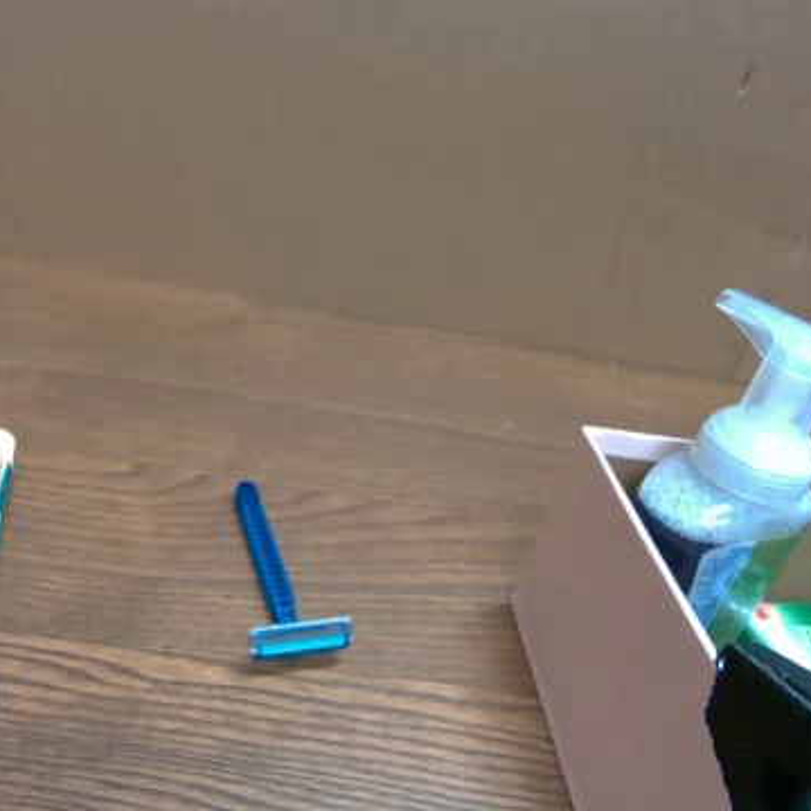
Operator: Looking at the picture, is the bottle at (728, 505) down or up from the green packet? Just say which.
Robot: up
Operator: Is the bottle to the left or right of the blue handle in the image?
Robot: right
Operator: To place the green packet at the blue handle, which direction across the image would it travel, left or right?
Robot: left
